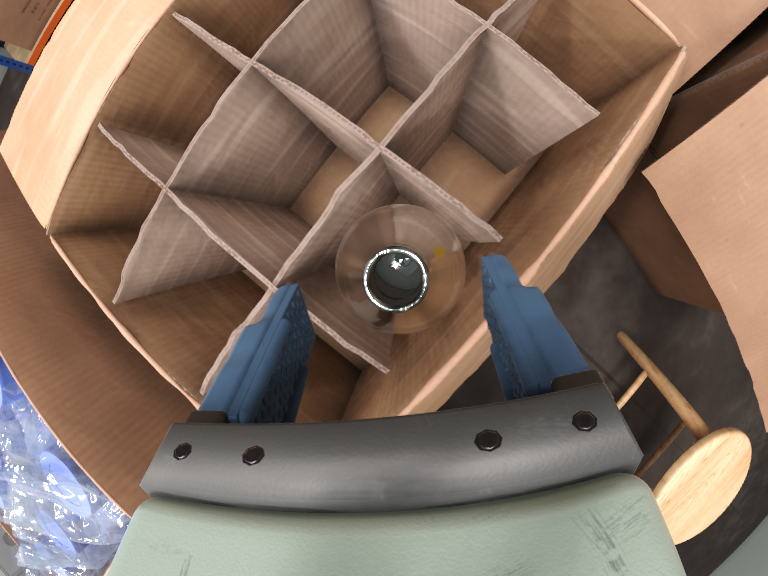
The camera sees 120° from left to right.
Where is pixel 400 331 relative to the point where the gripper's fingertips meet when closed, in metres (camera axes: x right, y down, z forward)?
(0.010, 0.033, 0.158)

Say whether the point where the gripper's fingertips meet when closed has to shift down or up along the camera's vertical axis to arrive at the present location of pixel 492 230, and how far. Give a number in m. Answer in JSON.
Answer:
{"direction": "up", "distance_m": 0.043}

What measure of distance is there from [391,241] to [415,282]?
267mm

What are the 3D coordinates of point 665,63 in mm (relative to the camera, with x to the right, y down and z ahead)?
(248, -198, 212)

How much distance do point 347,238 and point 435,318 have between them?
0.100 m

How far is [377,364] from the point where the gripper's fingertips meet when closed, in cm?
11.8

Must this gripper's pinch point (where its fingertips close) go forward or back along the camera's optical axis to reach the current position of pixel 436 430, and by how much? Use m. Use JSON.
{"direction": "back", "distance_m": 0.092}

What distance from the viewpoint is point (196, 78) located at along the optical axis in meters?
0.336

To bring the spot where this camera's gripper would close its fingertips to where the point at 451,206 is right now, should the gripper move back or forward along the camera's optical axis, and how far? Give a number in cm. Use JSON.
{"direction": "forward", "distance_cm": 9.9}

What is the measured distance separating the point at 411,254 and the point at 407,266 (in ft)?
0.987

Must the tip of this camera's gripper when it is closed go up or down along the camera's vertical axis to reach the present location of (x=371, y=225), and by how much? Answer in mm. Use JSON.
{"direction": "up", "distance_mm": 55}

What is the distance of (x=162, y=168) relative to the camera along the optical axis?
0.285 metres

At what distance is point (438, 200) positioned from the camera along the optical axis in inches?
10.67

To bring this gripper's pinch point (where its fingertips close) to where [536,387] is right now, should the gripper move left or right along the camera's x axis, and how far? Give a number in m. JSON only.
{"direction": "right", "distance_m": 0.032}

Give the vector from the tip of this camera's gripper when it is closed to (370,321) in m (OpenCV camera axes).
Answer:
(-0.015, 0.024, 0.156)

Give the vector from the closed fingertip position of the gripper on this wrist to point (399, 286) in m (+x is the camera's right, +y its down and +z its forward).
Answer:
(0.019, -0.007, 0.391)

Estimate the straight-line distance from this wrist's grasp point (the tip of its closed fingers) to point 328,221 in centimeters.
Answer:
12.8

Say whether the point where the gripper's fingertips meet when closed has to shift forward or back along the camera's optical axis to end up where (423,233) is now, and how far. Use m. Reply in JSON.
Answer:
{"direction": "forward", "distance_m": 0.133}

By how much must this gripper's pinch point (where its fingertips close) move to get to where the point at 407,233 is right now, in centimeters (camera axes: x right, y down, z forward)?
(1.5, -4.7, 13.1)

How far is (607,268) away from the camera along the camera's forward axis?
0.835m
